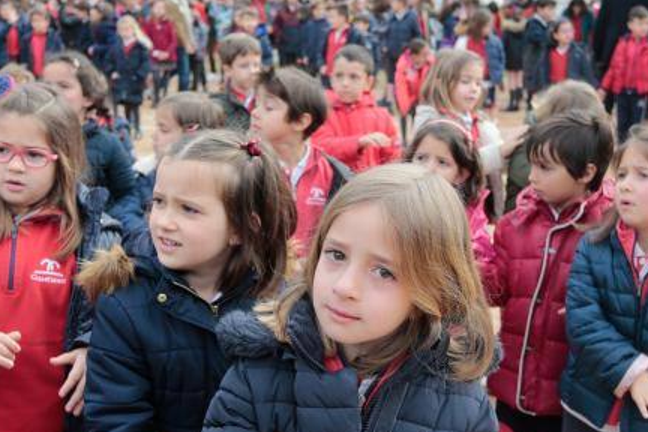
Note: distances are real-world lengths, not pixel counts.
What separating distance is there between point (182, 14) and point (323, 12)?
8.94 feet

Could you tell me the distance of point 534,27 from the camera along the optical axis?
1350cm

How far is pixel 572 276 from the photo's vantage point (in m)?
2.80

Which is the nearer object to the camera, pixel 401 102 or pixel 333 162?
pixel 333 162

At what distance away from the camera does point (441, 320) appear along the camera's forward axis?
1693mm

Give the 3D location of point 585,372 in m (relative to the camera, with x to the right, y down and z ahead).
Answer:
(0.83, 0.50, 2.75)

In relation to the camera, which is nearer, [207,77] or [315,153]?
[315,153]

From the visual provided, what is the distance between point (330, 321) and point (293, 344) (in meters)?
0.08

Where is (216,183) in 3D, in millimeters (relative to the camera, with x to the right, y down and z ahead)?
(-259, -77, 2064)

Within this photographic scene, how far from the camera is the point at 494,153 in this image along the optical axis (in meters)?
4.22

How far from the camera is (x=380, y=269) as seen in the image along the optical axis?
162 centimetres

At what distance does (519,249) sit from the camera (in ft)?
10.3

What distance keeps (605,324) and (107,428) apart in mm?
1564

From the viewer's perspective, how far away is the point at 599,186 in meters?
3.18

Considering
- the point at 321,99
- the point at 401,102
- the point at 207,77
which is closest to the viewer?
the point at 321,99

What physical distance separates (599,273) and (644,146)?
1.35 ft

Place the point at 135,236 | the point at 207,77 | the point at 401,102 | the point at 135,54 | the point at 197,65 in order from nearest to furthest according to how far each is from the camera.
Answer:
1. the point at 135,236
2. the point at 401,102
3. the point at 135,54
4. the point at 197,65
5. the point at 207,77

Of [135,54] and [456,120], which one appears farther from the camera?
[135,54]

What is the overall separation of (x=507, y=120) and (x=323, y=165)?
10642 mm

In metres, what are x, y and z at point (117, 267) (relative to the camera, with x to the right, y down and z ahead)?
(-0.50, 0.12, 2.03)

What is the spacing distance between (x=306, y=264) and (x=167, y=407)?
0.59 m

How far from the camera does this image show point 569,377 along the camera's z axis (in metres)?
2.86

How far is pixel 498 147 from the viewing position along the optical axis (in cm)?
421
